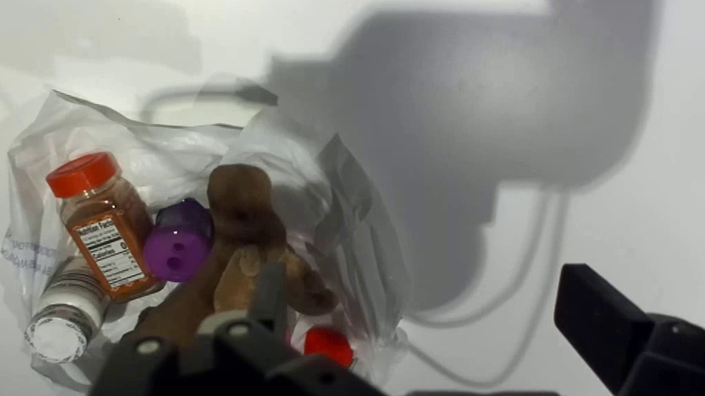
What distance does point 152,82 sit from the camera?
1.172 feet

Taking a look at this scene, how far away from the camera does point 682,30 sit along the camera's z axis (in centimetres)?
40.1

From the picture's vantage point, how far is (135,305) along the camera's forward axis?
1.363 ft

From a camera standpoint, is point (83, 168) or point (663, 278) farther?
point (663, 278)

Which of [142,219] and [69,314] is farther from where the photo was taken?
[142,219]

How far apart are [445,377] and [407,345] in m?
0.067

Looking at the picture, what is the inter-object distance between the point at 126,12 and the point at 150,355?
30.5cm

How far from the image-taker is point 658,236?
475mm

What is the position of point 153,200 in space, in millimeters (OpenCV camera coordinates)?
(-152, 2, 381)

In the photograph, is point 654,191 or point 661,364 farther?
point 654,191

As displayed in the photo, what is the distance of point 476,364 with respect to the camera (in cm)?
51.0

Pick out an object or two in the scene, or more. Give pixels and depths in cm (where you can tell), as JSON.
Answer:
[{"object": "clear bottle", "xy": [114, 246]}, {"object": "brown floppy plush animal", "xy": [239, 193]}, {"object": "red lid", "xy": [84, 173], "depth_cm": 33.2}, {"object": "purple plastic container", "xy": [180, 242], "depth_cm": 34.3}, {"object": "white-topped bottle", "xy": [69, 314], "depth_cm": 32.9}]

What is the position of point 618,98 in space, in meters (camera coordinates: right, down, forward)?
(0.210, -0.079, 0.416)

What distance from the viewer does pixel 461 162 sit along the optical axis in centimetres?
41.7

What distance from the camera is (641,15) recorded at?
391 mm

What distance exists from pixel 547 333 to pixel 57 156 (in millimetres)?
462

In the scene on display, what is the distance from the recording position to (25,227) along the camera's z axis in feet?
1.109

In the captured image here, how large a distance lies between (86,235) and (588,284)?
0.321m
